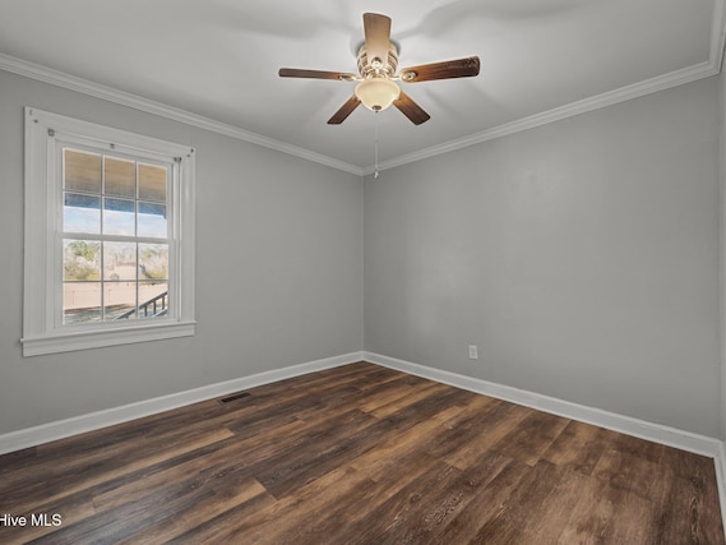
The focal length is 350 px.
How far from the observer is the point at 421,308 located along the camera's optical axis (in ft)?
13.1

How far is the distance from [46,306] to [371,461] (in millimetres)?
2474

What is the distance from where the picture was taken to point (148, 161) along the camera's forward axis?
291cm

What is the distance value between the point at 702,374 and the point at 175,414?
387cm

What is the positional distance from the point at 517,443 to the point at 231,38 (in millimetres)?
3208

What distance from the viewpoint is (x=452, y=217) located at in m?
3.72

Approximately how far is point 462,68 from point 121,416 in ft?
11.0

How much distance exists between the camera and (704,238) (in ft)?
7.77

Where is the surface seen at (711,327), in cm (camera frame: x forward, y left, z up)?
(235, -227, -36)

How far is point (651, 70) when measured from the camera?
2.42 meters

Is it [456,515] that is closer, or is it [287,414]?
[456,515]

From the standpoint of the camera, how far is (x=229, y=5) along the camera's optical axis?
1.81 metres

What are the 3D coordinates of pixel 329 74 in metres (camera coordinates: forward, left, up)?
(1.95, 0.19, 1.11)

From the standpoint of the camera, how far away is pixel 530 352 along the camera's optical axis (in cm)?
316

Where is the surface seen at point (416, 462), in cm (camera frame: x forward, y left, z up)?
(219, -33, -119)

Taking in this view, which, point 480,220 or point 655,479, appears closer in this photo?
point 655,479

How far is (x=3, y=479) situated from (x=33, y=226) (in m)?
1.56

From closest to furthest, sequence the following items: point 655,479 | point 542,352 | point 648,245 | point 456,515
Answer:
point 456,515
point 655,479
point 648,245
point 542,352

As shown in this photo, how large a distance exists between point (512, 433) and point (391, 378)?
1.48 m

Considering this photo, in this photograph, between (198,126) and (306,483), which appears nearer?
(306,483)

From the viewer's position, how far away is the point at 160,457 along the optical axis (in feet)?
7.23

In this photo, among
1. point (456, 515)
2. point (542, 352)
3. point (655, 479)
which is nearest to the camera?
point (456, 515)

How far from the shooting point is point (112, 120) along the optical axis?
105 inches
